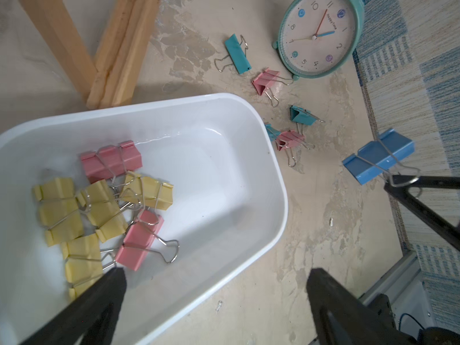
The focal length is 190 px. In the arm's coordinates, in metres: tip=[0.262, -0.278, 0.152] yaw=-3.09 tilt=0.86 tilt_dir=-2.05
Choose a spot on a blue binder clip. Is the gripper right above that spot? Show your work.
Blue binder clip: pixel (379, 155)
Spot straight below the gripper: (157, 246)
Offset right in the image ≈ 0.166 m
Offset up in the image ≈ 0.079 m
Image right, in the arm's axes = (cos(yaw), sin(yaw)) = (cos(-3.09), sin(-3.09)) = (-0.999, -0.052)
Image up, in the arm's axes = (-sin(yaw), cos(yaw)) = (0.052, -0.999)
Move = offset right × image right + offset up × image up = 0.166 × (-0.999, -0.052) + 0.079 × (0.052, -0.999) = (-0.162, -0.088) m
New position = tip + move = (0.262, -0.278) + (-0.162, -0.088) = (0.100, -0.366) m
Length of the move = √((-0.162)² + (-0.088)²) = 0.184 m
Lined up (within 0.02 m)? 0.184 ≥ 0.02, so no
